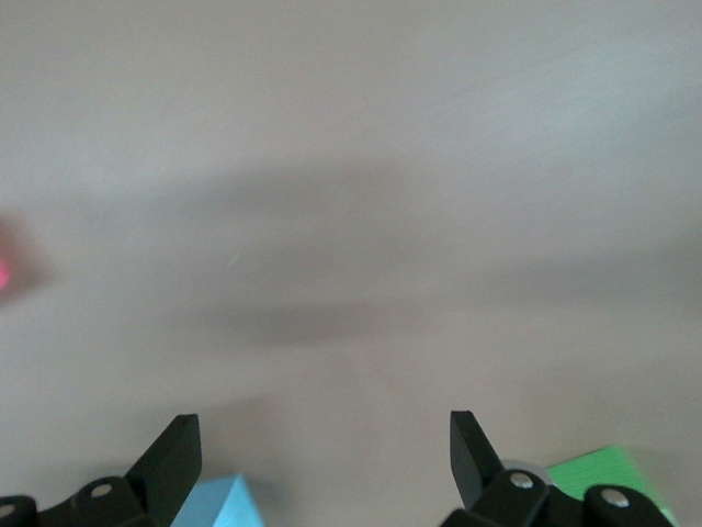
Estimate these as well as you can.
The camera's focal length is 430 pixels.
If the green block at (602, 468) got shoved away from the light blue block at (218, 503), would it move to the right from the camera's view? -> Yes.
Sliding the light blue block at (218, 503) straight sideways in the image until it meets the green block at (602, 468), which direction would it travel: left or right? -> Right.
